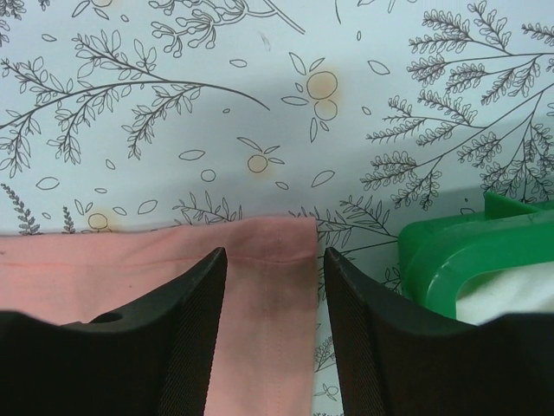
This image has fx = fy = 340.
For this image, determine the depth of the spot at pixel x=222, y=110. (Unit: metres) 0.143m.
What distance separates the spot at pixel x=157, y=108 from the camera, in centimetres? 14.3cm.
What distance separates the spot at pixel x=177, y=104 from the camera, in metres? 0.142m.
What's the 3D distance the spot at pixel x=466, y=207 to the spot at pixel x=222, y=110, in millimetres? 117mm.
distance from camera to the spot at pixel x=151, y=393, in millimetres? 65mm.
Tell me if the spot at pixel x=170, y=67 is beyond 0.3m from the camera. No.
